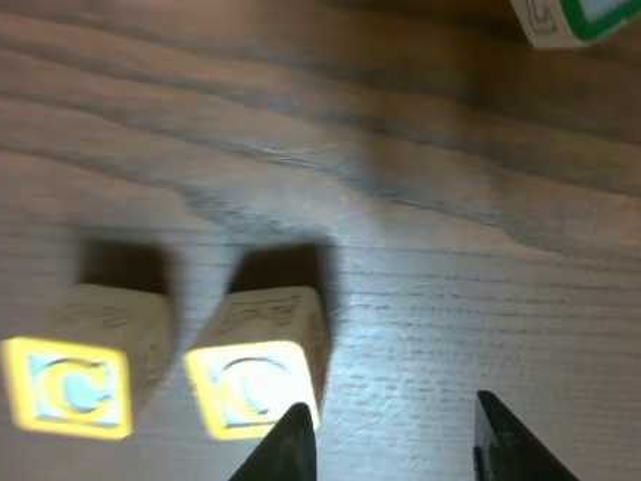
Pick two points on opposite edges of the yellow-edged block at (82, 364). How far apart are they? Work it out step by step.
Actual size ~ 4.2 cm
Edge pixels: (74, 434), (91, 286)
Size in pixels = sqrt((91 - 74)**2 + (434 - 286)**2) = 149 px
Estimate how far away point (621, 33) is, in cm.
11.6
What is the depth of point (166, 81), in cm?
12.2
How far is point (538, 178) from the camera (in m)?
0.131
